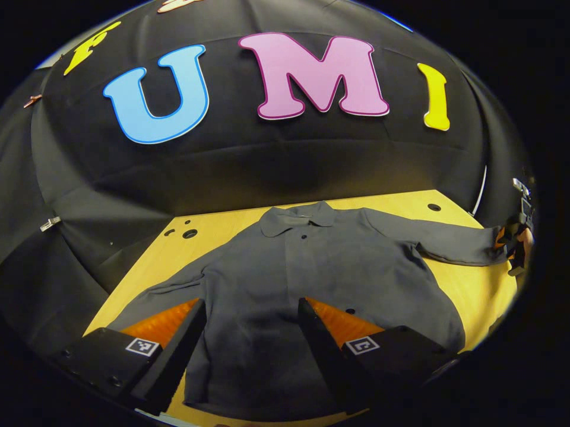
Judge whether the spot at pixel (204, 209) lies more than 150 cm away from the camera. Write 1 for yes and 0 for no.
0
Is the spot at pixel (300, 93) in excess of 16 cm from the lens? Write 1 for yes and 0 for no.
1
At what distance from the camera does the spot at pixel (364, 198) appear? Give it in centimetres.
60.8 cm.
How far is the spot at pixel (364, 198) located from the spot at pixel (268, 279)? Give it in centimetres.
45.0 cm.
